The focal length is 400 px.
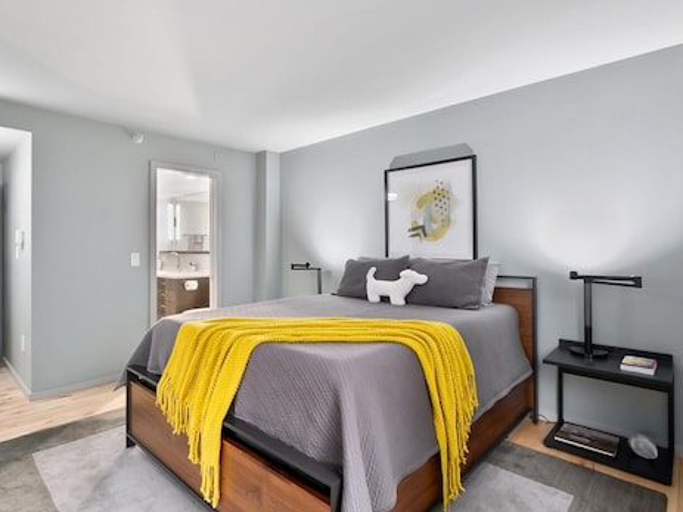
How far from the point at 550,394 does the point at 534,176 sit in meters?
1.58

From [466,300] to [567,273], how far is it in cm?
75

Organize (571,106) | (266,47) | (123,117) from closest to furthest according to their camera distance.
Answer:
1. (266,47)
2. (571,106)
3. (123,117)

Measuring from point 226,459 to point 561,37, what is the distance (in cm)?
282

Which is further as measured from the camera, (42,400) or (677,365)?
(42,400)

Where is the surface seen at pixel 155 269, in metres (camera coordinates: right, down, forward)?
(-1.89, 0.13, 3.94)

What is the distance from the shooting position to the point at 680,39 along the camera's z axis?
8.02 ft

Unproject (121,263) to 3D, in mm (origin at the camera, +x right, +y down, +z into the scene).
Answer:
(-2120, 71, 3724)

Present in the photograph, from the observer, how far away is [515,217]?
10.3 ft

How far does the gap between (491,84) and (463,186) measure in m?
0.77

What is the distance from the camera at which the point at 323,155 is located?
14.6 feet

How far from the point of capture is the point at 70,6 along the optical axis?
6.14 ft

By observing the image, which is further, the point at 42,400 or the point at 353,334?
the point at 42,400

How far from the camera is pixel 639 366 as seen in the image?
7.80 feet

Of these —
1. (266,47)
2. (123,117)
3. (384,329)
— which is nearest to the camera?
(384,329)

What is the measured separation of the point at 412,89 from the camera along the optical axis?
3050mm

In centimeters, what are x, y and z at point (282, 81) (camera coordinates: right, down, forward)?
(-43, -125, 286)

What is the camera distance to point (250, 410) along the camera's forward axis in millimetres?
1663

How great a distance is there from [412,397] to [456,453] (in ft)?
1.28

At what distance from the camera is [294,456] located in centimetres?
143

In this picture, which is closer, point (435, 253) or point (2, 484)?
point (2, 484)

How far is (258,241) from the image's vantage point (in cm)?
491

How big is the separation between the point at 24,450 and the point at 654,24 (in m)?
4.37
